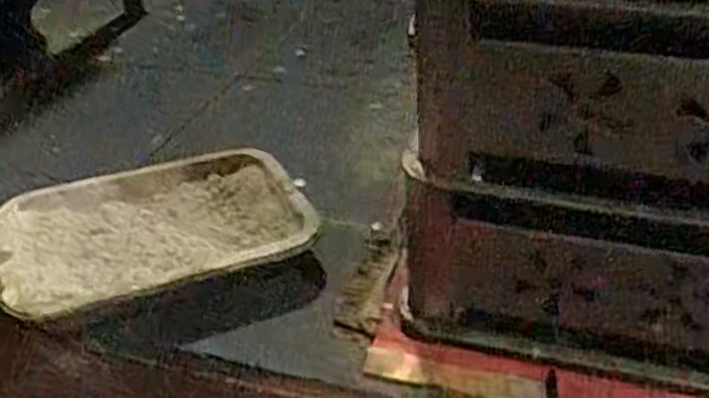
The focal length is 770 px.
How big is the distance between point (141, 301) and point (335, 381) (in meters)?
0.162

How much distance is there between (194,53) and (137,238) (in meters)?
0.272

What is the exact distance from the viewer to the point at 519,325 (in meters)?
0.560

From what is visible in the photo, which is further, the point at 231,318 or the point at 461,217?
the point at 231,318

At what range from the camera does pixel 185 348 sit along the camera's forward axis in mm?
598

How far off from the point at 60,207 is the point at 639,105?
51.2 cm

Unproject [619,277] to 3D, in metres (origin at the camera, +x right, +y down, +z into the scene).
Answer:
(0.179, 0.053, 0.518)

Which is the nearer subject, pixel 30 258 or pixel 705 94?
pixel 705 94

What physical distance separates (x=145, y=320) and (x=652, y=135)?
15.33 inches

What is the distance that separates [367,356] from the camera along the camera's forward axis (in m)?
0.583

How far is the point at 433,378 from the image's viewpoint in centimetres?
55.9

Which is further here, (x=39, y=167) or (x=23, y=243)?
(x=39, y=167)

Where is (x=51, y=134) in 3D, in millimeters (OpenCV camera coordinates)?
(-376, -81, 960)

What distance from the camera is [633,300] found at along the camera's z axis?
52.2 centimetres

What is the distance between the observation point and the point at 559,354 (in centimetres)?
55.6

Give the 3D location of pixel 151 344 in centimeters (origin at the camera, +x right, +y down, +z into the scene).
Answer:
(-15.8, 11.4, 60.3)

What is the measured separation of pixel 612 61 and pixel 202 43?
0.528 metres

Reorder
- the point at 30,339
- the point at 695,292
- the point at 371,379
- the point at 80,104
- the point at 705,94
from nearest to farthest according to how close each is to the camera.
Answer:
the point at 705,94 < the point at 695,292 < the point at 371,379 < the point at 30,339 < the point at 80,104

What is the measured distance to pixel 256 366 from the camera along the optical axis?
0.585m

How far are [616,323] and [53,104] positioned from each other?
72.7 cm

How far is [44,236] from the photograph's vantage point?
2.255 ft

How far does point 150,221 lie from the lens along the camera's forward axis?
70.9 cm

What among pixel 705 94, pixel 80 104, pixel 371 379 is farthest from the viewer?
pixel 80 104
